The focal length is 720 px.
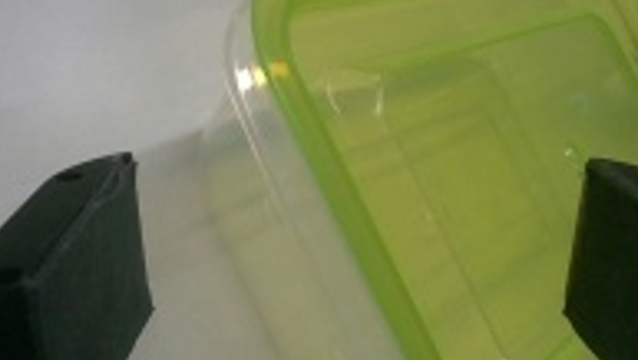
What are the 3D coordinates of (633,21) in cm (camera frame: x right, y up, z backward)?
(8.8, 4.4, -20.4)

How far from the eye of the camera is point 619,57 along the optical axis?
0.207 metres

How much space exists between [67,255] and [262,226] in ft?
0.283

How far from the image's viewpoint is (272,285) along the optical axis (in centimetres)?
15.8

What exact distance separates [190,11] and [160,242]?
0.060 m

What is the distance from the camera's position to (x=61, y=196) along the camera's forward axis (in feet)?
0.297

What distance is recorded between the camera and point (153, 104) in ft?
0.516

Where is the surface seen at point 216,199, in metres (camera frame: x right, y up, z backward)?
(-0.022, -0.005, -0.158)

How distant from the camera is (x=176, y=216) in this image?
5.91 inches

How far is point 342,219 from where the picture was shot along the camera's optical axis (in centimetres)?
11.6

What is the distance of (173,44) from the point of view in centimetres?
16.7

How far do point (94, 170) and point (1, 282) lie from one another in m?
0.031

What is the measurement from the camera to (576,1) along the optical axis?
0.203 meters

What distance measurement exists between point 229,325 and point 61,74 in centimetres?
6.2

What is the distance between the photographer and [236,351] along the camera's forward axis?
146mm

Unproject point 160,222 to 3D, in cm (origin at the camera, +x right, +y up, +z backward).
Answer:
(-3.3, -0.9, -14.7)

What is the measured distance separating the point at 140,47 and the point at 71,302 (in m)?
0.094
